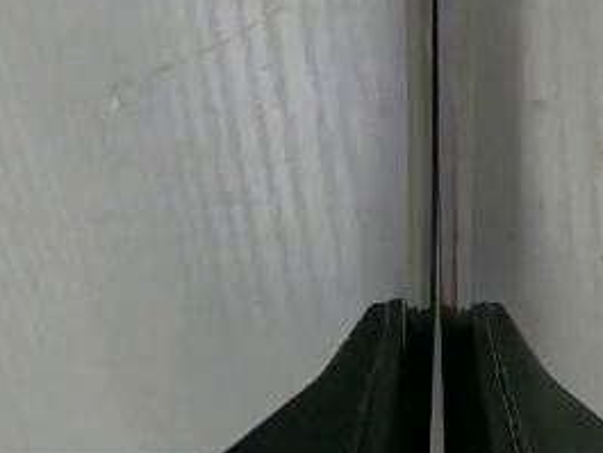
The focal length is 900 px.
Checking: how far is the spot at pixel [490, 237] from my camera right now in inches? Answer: around 6.0 inches
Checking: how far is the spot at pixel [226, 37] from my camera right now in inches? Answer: around 5.8 inches
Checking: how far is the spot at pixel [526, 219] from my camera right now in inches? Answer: around 5.9 inches
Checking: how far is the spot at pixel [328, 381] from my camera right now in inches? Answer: around 4.2 inches
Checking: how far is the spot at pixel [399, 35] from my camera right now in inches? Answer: around 5.5 inches
